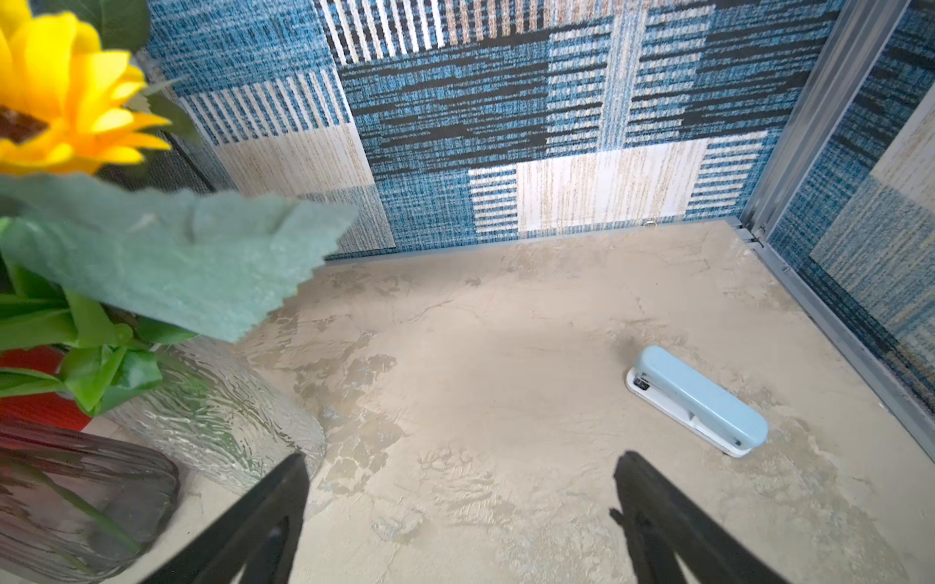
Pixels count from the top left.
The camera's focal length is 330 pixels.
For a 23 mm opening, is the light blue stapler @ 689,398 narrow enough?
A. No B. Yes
A.
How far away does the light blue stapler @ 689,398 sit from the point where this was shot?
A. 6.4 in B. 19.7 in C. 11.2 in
C.
